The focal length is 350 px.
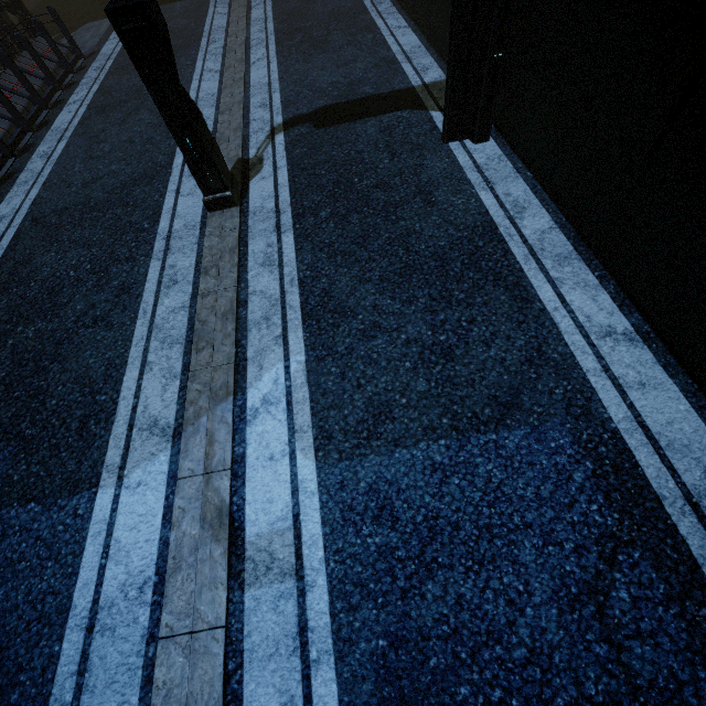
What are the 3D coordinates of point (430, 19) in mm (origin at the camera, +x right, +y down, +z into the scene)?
(1756, -7537, 7973)

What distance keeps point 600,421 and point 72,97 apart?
1402cm

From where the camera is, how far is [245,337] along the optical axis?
4.41 m

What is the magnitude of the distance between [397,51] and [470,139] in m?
4.38

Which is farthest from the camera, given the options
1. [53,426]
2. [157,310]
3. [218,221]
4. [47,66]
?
[47,66]

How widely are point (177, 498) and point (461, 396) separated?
2961 mm

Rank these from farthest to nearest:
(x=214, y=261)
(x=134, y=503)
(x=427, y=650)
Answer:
(x=214, y=261) → (x=134, y=503) → (x=427, y=650)

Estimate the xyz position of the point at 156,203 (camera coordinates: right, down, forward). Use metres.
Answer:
(-3.49, -2.65, 6.25)

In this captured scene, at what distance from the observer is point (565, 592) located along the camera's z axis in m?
2.65

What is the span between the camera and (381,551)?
9.70 ft

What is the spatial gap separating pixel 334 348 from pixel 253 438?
1.33m

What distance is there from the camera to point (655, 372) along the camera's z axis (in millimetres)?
3451

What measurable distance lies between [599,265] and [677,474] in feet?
8.01

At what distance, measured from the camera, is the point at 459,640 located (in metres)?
2.59

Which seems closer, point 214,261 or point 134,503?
point 134,503

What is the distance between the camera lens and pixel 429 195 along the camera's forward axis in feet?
17.6

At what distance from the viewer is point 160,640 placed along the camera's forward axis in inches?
111

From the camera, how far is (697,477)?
2936 millimetres

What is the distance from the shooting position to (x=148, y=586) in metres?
3.07

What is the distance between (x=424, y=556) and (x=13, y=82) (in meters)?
14.2

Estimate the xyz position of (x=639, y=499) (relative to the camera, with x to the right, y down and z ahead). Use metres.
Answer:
(2.36, 1.20, 2.91)

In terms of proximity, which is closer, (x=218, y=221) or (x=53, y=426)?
(x=53, y=426)
